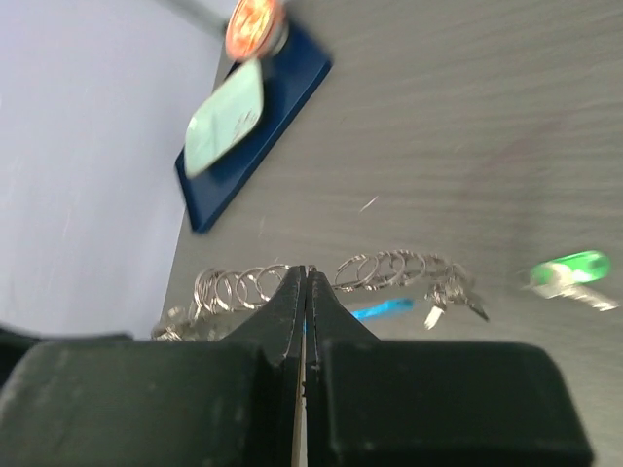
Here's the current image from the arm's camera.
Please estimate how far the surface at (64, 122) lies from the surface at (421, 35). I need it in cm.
~56.7cm

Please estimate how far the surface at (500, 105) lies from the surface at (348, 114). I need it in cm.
~18.2cm

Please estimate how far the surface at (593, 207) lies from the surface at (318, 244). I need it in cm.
~27.6cm

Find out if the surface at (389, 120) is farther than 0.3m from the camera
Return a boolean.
True

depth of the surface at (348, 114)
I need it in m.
~0.472m

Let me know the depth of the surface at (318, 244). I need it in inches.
~18.4in

